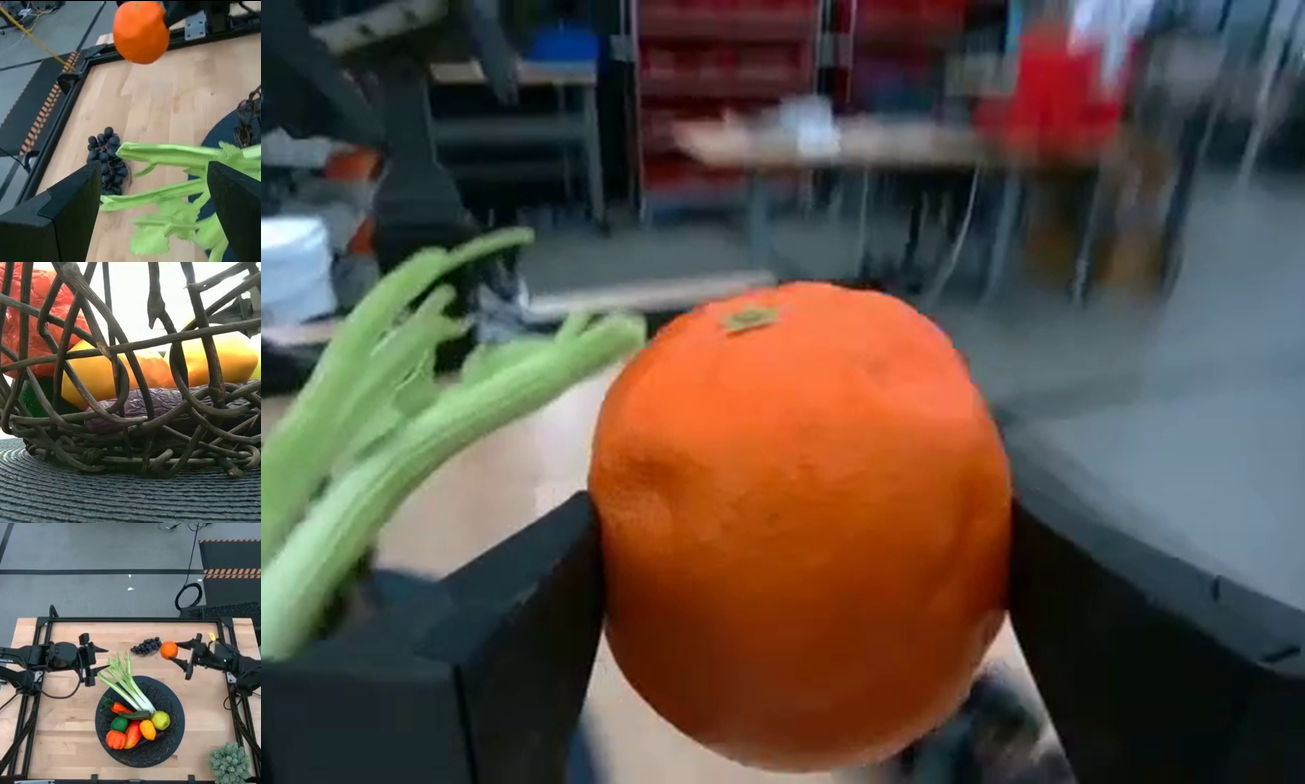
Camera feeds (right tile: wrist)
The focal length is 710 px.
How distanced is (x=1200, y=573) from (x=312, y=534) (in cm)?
24.9

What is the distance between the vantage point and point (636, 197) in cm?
379.0

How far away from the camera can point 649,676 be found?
0.092 metres

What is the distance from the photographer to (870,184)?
3.266m

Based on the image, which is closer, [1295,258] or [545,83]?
[545,83]

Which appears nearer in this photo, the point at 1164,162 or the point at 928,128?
the point at 928,128

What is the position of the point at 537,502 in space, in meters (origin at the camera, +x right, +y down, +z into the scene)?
(-0.159, 0.072, 0.446)

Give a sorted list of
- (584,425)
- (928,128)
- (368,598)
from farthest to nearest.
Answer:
(928,128)
(584,425)
(368,598)

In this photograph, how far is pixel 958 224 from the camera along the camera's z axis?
3344mm

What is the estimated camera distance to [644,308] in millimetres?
721

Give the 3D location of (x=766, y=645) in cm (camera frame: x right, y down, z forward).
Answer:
(-0.2, 3.0, 8.4)

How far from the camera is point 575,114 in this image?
136.65 inches

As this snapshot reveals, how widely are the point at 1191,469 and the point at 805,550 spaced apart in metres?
2.212

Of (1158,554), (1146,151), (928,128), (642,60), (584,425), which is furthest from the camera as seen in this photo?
(642,60)

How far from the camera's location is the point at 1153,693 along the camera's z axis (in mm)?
72

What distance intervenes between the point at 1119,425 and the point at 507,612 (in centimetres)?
237.1

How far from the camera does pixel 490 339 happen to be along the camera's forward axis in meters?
0.638

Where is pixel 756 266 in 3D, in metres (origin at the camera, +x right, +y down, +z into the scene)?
(-0.119, -0.524, 2.953)

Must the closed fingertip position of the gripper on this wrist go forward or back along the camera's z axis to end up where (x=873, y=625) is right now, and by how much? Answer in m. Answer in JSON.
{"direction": "back", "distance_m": 0.025}

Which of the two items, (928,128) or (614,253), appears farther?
(614,253)

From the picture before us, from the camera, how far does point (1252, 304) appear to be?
3186 millimetres

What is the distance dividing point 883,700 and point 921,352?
4.5 cm

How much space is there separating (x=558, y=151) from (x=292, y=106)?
3.560 metres

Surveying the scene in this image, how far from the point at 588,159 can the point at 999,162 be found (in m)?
2.010

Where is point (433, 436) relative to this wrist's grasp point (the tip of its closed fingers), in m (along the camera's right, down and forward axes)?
(-0.125, -0.003, 0.128)

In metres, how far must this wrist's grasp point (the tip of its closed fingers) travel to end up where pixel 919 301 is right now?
3.081

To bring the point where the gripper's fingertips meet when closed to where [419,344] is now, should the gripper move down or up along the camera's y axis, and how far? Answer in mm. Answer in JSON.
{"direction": "up", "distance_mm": 39}
